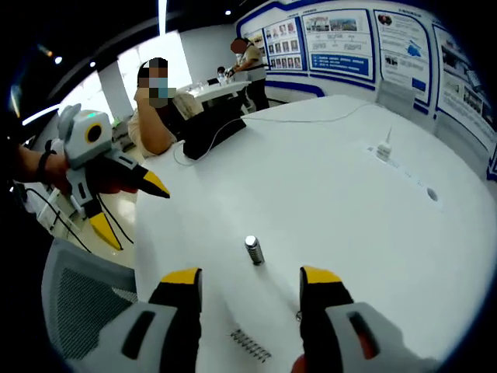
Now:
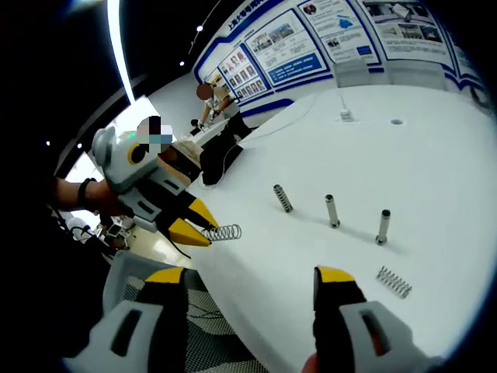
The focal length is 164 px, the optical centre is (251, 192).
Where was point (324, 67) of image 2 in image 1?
[370, 77]
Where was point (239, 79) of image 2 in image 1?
[279, 48]
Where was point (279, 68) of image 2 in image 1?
[325, 56]
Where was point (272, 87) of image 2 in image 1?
[308, 70]
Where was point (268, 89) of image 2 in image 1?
[303, 70]
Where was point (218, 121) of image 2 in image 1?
[240, 80]
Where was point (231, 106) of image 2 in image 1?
[257, 71]
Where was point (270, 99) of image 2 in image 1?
[301, 80]
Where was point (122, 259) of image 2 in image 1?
[57, 250]
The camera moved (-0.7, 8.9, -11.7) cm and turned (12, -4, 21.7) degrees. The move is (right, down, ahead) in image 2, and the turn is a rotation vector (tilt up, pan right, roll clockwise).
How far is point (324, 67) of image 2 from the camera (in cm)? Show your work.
Same point in image 1: (370, 77)
Lens distortion: too large to triangulate
Estimated depth ≈ 156.3 cm
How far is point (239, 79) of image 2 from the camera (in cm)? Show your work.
Same point in image 1: (279, 48)
Lens distortion: too large to triangulate
Estimated depth ≈ 279.0 cm
